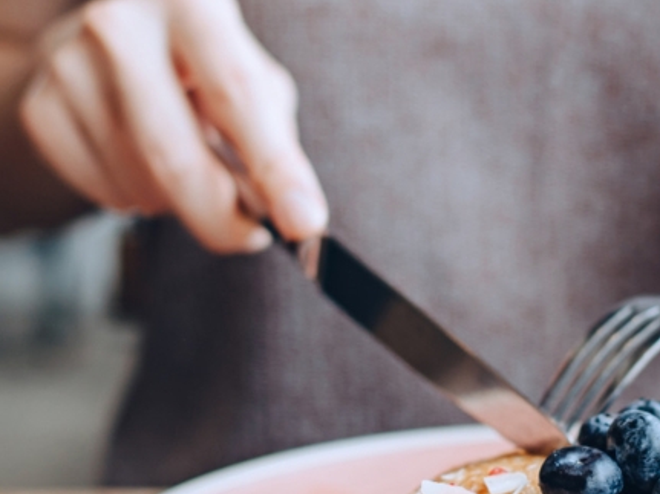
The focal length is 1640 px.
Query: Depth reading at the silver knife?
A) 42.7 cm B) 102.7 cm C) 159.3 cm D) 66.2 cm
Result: A
